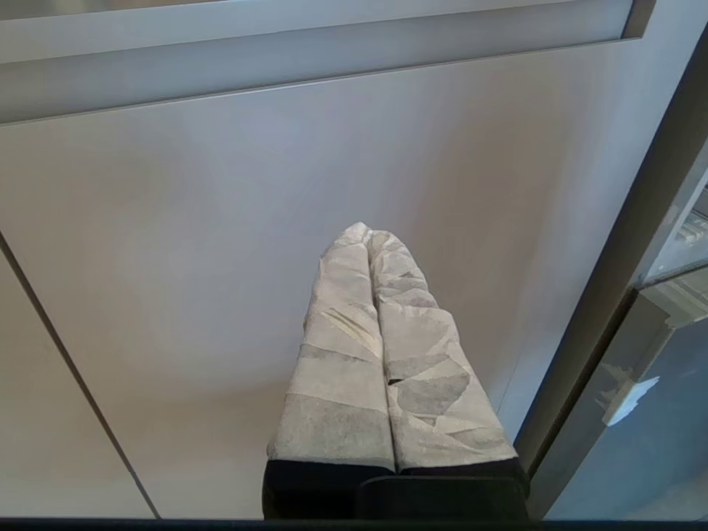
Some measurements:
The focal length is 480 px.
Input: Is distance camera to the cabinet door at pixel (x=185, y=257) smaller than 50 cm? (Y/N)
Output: Y
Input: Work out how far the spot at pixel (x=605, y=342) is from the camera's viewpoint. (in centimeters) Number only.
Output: 62.9
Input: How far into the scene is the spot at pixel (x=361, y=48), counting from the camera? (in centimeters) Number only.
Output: 27.2
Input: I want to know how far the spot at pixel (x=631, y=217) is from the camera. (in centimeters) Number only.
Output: 53.7
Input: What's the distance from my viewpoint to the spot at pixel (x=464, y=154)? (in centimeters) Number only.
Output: 34.7
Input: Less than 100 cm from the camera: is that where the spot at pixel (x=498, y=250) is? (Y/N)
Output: Y
